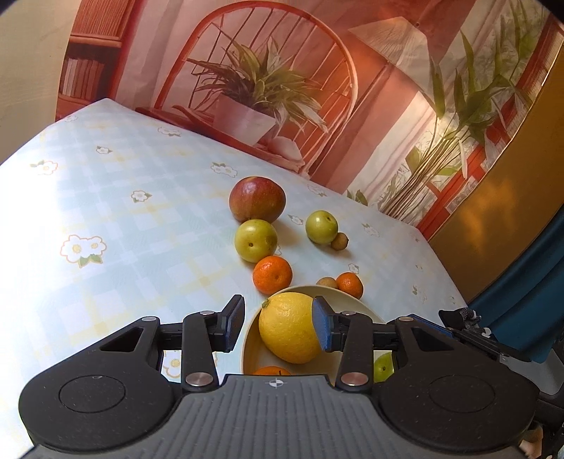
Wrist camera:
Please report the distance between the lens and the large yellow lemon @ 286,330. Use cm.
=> 18.6 centimetres.
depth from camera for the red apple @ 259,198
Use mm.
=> 305 millimetres.
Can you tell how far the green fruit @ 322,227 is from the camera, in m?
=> 0.358 metres.
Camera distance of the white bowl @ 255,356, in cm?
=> 19.7 centimetres.
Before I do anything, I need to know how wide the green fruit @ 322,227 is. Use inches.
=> 1.9 inches.
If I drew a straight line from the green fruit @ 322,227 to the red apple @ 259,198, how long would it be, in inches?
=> 4.0 inches.
